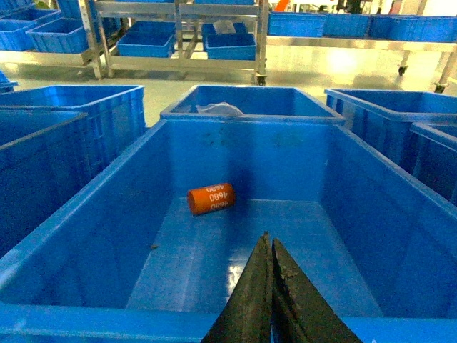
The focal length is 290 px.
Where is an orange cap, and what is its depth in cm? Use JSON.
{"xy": [211, 198], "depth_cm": 51.3}
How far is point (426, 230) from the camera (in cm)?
25.7
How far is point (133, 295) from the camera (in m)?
0.353
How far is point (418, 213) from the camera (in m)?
0.269
